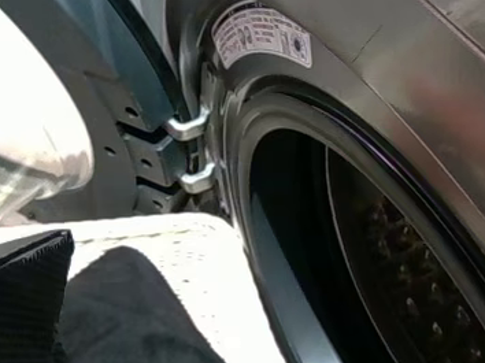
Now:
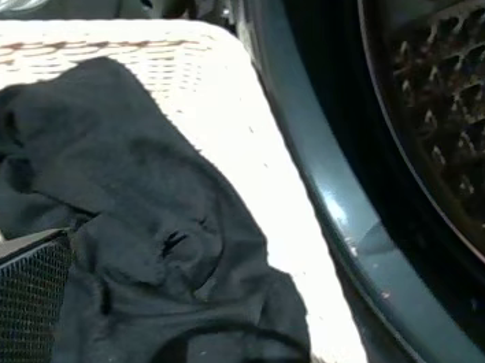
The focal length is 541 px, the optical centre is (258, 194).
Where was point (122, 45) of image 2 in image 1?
[139, 237]
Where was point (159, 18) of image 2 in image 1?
[168, 213]
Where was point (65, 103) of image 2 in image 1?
[92, 305]
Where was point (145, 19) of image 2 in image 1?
[157, 215]
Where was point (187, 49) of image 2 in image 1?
[191, 236]
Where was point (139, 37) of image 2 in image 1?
[152, 230]
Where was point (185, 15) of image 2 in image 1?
[189, 209]
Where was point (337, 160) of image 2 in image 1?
[315, 331]
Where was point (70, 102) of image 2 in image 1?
[97, 304]
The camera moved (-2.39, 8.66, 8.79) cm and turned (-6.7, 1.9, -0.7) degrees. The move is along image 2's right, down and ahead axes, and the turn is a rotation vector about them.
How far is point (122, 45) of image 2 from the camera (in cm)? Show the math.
In image 1: (139, 237)
Lens distortion: small
Corrected for the turn = (139, 237) rotated by (6.7, -1.9, 0.7) degrees = (120, 172)
Disparity in y = 172 - 45 = 127 px
Pixels from centre = 172 - 194 = -22 px
Depth = (focal length * move down - pixels from centre * move ahead) / disparity = (541 * 8.66 - (-22) * 8.79) / 127 = (4685.06 - (-193.38)) / 127 = 4878.44 / 127 = 38.4 cm
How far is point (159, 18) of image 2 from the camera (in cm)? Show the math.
In image 1: (168, 213)
Lens distortion: small
Corrected for the turn = (168, 213) rotated by (6.7, -1.9, 0.7) degrees = (149, 148)
Disparity in y = 148 - 18 = 130 px
Pixels from centre = 148 - 194 = -46 px
Depth = (focal length * move down - pixels from centre * move ahead) / disparity = (541 * 8.66 - (-46) * 8.79) / 130 = (4685.06 - (-404.34)) / 130 = 5089.4 / 130 = 39.1 cm
